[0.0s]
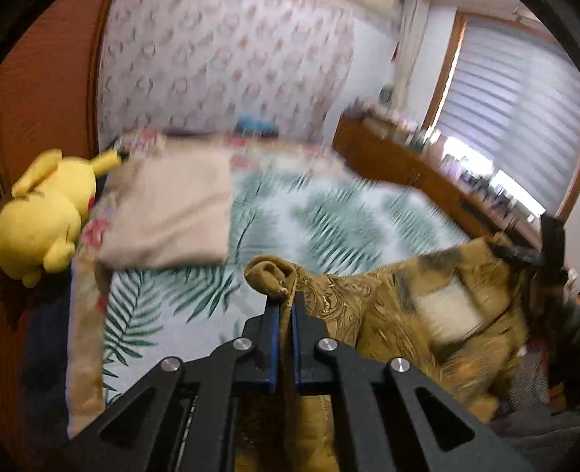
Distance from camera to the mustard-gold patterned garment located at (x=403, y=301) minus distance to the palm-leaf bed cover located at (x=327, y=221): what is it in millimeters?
-193 mm

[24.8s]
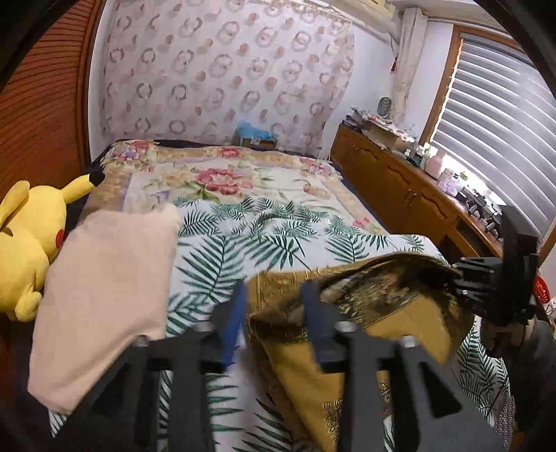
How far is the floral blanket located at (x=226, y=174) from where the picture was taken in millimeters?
991 mm

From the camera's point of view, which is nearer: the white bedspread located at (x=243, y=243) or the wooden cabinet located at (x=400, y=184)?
The white bedspread

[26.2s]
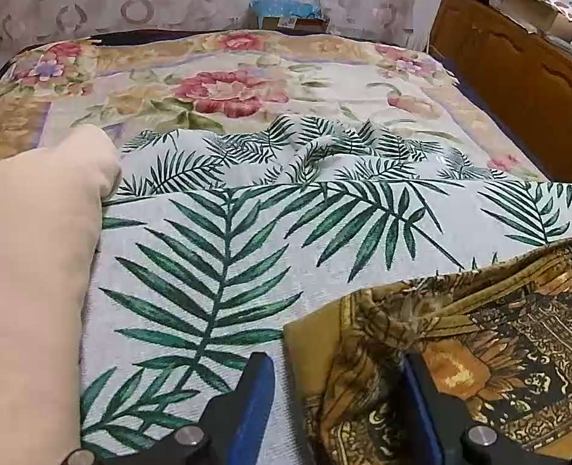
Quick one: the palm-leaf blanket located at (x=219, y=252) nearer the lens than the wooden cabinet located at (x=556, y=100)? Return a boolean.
True

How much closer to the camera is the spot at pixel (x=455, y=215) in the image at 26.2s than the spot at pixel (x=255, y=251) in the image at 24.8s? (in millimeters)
74 mm

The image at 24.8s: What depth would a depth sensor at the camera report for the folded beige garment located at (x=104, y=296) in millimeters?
134 mm

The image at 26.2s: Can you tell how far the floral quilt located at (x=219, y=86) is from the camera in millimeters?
853 mm

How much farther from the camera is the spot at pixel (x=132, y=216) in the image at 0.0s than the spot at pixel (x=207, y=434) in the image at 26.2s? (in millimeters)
152 mm

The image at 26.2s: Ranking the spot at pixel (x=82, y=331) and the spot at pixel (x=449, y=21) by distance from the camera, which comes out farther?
The spot at pixel (x=449, y=21)

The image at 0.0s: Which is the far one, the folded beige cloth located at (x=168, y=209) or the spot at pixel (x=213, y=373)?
The folded beige cloth located at (x=168, y=209)

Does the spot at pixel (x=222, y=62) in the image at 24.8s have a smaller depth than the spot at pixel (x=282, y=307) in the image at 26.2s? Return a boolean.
False

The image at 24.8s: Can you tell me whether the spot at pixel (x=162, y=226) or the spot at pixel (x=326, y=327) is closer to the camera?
The spot at pixel (x=326, y=327)

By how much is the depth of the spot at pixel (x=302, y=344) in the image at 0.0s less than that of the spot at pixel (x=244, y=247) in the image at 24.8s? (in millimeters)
191 mm

